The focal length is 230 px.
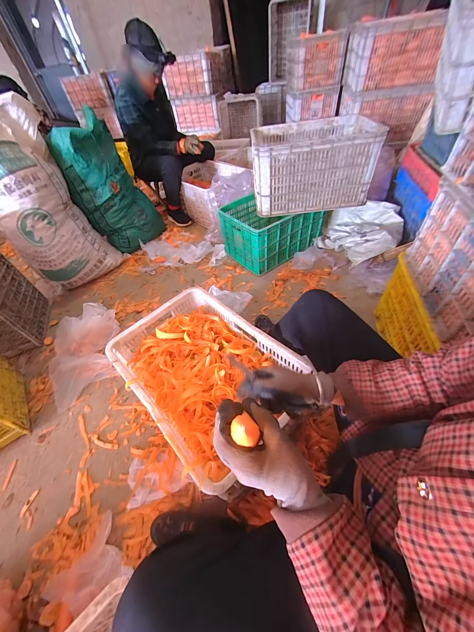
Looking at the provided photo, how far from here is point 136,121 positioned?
1.38 m

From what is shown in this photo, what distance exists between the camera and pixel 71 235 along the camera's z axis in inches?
46.00

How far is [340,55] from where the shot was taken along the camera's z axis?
1.52 m

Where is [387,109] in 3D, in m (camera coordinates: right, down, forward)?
(0.907, -1.246, 1.415)

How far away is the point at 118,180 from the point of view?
4.118 feet

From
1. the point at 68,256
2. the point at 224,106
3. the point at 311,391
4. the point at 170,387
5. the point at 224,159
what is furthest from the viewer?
the point at 224,106

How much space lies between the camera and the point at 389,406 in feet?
1.19

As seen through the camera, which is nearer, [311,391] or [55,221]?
[311,391]

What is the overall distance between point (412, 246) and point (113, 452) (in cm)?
114.8

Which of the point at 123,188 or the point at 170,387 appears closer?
the point at 170,387

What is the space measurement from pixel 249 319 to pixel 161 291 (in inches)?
19.99

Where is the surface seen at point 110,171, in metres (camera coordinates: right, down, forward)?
(-0.651, -0.745, 1.209)

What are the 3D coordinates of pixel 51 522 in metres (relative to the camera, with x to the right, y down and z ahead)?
(-0.511, 0.568, 0.647)

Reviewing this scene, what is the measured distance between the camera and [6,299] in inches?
37.96

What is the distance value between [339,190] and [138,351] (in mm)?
1039

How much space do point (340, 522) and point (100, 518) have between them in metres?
0.71

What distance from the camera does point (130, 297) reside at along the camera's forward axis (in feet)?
3.99

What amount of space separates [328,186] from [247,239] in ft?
1.35

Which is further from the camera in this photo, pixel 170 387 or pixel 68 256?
pixel 68 256

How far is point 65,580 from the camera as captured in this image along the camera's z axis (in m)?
0.54

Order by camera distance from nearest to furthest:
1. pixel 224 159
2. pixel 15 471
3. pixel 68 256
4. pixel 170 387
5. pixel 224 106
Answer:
1. pixel 170 387
2. pixel 15 471
3. pixel 68 256
4. pixel 224 159
5. pixel 224 106

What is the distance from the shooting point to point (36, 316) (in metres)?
1.10

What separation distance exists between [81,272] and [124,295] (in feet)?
0.88
